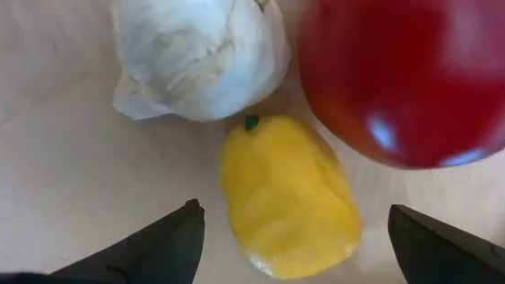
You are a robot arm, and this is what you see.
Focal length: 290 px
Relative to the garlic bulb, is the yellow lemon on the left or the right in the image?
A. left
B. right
B
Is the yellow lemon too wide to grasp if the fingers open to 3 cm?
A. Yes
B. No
A
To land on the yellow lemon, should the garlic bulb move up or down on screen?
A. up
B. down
B
